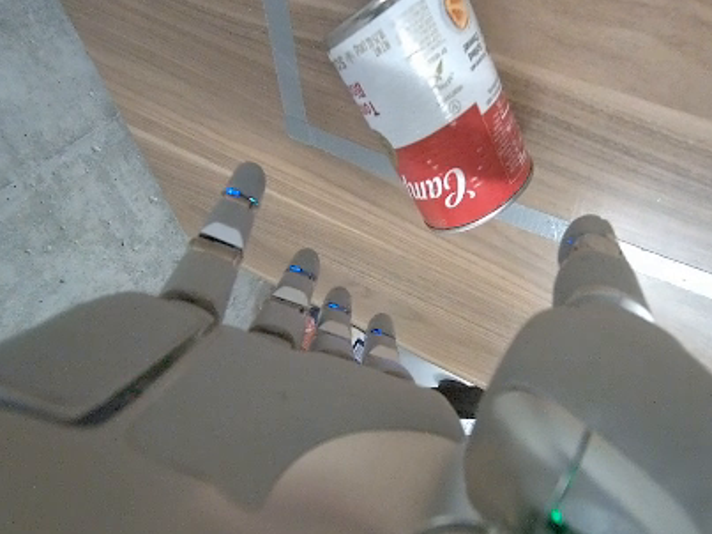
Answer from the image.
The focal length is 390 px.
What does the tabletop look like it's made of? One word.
Wood
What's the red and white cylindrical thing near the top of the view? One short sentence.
It's a Campbell's soup can.
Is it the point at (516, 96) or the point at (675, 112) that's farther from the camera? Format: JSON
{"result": "point at (516, 96)"}
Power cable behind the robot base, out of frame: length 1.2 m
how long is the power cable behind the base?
1.2 m
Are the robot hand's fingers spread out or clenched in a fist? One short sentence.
The fingers are spread out, not clenched.
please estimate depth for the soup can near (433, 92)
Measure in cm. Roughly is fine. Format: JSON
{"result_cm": 16}
